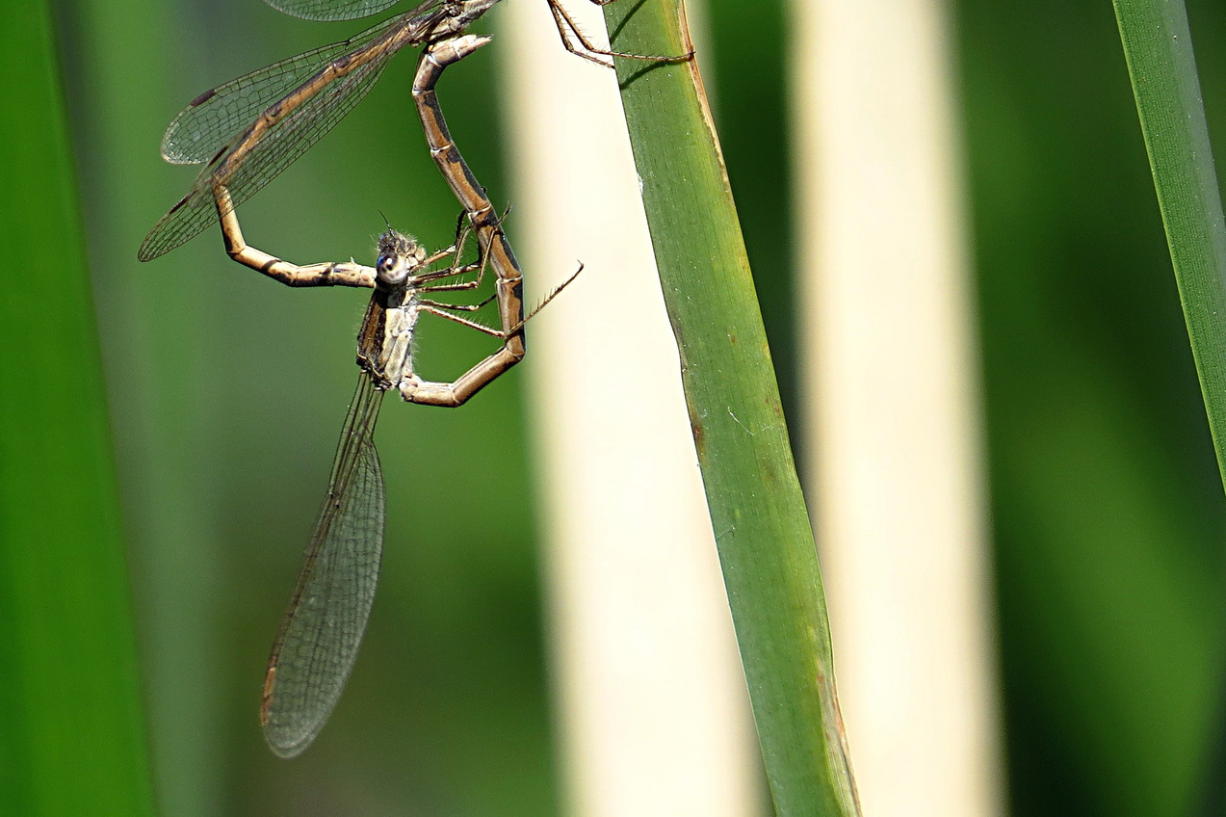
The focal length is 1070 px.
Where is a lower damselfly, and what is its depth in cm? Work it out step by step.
Location: (360, 478)
Edge pixels: (286, 754), (418, 247)
Span in pixels = √((418 - 286)² + (754 - 247)²) = 524 px
Actual span ≈ 2.9 cm
Depth = focal length × actual span / span in pixels = 1070 × 2.9 / 524 = 5.9 cm
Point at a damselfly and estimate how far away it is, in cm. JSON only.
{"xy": [353, 64], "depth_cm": 5.6}
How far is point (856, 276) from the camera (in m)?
0.07
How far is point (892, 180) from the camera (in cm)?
7.1
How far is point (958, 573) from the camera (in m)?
0.07
